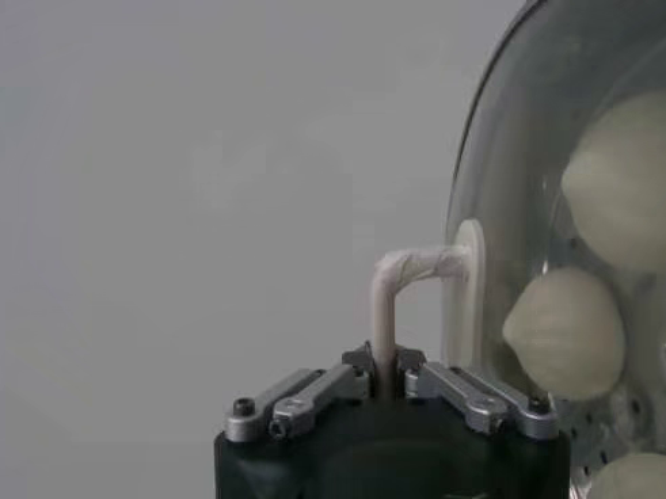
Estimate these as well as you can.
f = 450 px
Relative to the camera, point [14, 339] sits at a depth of 476 millimeters.
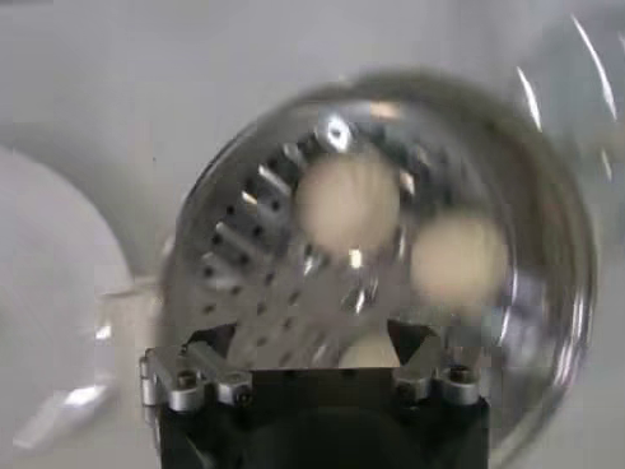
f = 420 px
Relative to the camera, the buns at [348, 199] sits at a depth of 289 millimeters.
